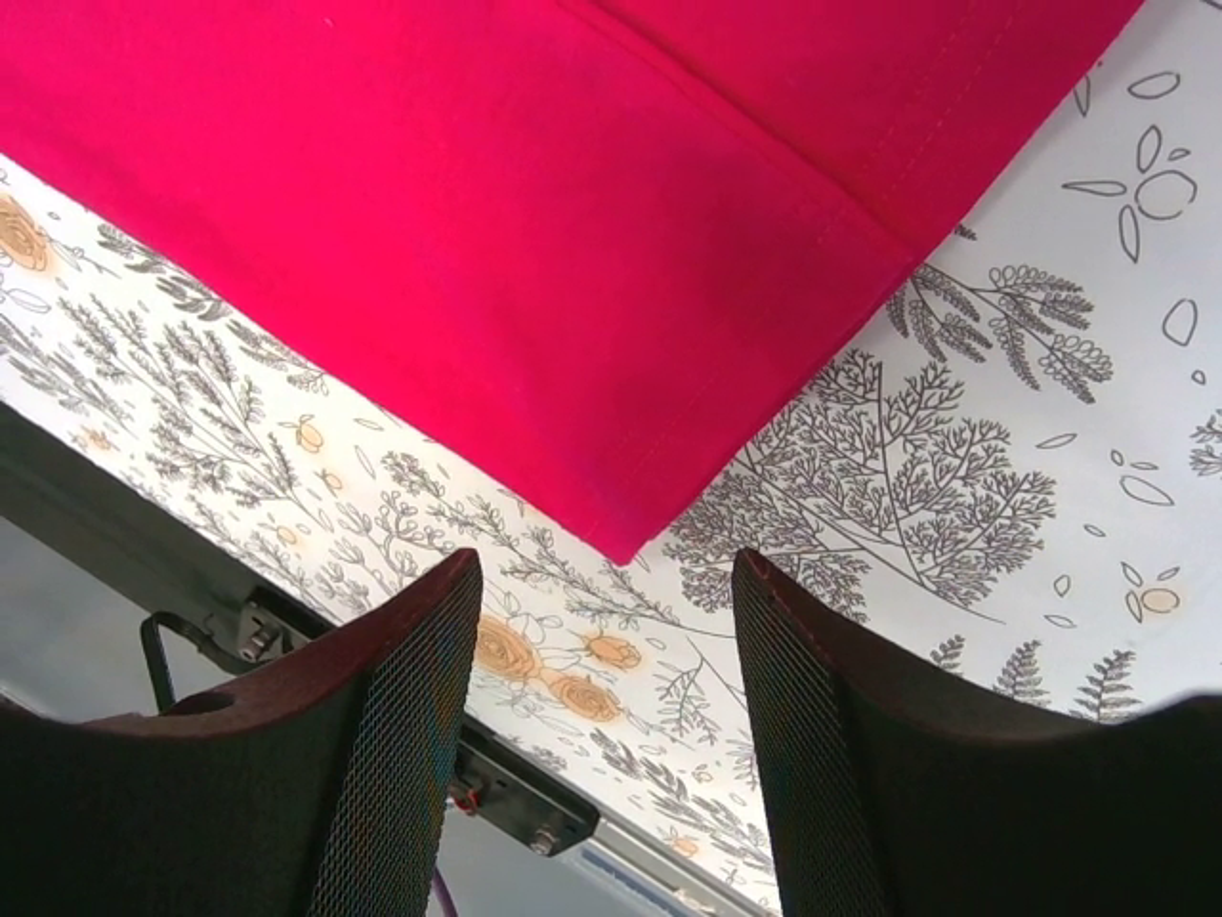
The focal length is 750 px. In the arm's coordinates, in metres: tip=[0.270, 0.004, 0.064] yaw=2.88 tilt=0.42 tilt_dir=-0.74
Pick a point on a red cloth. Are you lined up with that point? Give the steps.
Red cloth: pixel (579, 230)
Spot straight below the gripper: (684, 421)
Offset right in the image: about -0.027 m
Offset up in the image: about 0.046 m
Image right, in the arm's axes = (cos(yaw), sin(yaw)) = (cos(2.88), sin(2.88)) = (-0.966, 0.259)
Image up, in the arm's axes = (-sin(yaw), cos(yaw)) = (-0.259, -0.966)
Move = offset right * image right + offset up * image up = -0.027 * (-0.966, 0.259) + 0.046 * (-0.259, -0.966) = (0.014, -0.051) m
Goal = tip + move = (0.270, 0.004) + (0.014, -0.051) = (0.284, -0.047) m
Distance to move = sqrt(0.014^2 + (-0.051)^2) = 0.053 m
Lined up (within 0.02 m)? 0.053 >= 0.02, so no
